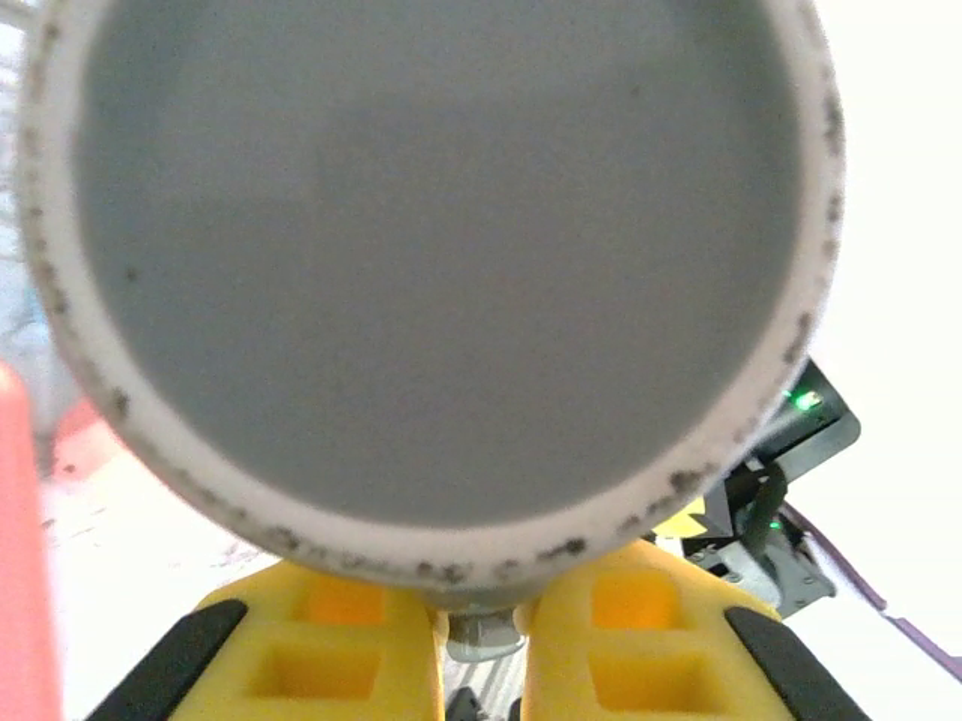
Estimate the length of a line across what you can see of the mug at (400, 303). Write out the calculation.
Real size: about 6.9 cm
Endpoints: (45, 303), (821, 303)
Size in the image = 821 - 45 = 776 px
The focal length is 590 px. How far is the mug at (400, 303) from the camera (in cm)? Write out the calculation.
Distance from the camera = focal length * real size / size in the image = 590 * 6.9 / 776 = 5.2 cm
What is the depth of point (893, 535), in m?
0.643
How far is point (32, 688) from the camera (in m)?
0.299
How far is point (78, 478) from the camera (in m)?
0.367
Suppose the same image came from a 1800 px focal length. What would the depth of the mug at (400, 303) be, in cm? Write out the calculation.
Distance from the camera = focal length * real size / size in the image = 1800 * 6.9 / 776 = 16.0 cm
